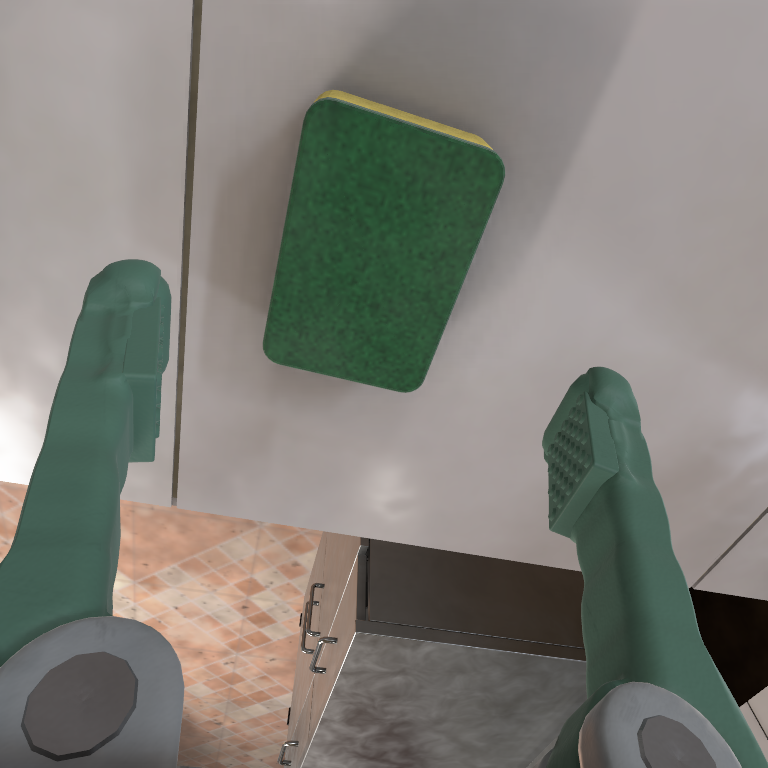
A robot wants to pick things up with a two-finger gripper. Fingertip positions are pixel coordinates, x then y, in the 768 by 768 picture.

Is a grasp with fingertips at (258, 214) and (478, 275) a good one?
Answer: Yes

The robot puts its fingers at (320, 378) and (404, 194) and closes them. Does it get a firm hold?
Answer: No

